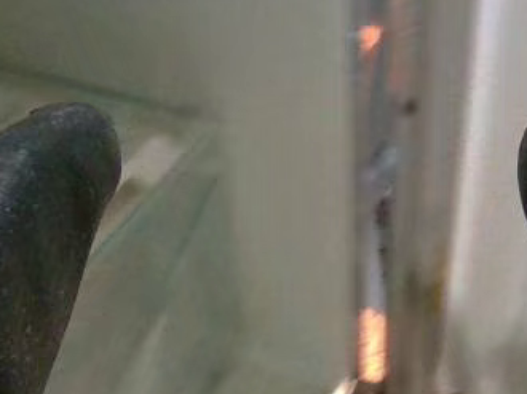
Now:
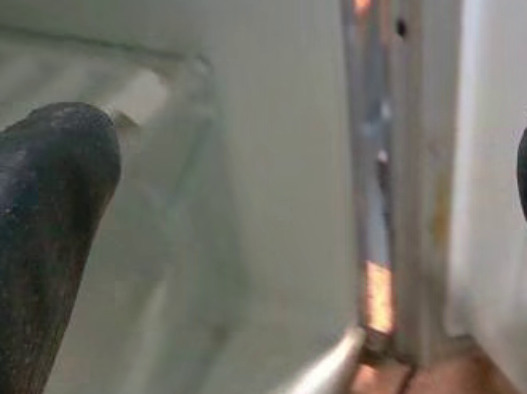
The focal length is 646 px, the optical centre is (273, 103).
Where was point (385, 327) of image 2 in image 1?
[376, 378]
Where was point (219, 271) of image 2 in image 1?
[217, 318]
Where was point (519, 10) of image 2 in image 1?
[524, 102]
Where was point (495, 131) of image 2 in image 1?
[495, 209]
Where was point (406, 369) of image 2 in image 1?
out of view
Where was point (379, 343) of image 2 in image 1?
out of view
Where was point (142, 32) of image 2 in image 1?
[155, 88]
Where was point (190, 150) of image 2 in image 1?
[196, 205]
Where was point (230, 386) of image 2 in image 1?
out of view
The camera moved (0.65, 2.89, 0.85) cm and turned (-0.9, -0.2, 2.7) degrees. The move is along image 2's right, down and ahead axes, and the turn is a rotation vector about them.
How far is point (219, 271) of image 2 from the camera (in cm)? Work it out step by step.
Same point in image 1: (217, 318)
Lens distortion: small
With the camera's turn undone = (217, 318) rotated by (0.9, 0.2, -2.7) degrees = (229, 309)
Disparity in y = 309 - 271 = 38 px
Pixels from centre = 309 - 103 = 206 px
Depth = (focal length * move down - pixels from centre * move ahead) / disparity = (646 * 2.89 - 206 * 0.85) / 38 = (1866.94 - 175.1) / 38 = 1691.84 / 38 = 44.5 cm
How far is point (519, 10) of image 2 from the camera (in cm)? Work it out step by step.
Same point in image 1: (524, 102)
Lens distortion: small
With the camera's turn undone = (524, 102) rotated by (0.9, 0.2, -2.7) degrees = (526, 80)
Disparity in y = 80 - 10 = 70 px
Pixels from centre = 80 - 103 = -23 px
Depth = (focal length * move down - pixels from centre * move ahead) / disparity = (646 * 2.89 - (-23) * 0.85) / 70 = (1866.94 - (-19.55)) / 70 = 1886.49 / 70 = 26.9 cm
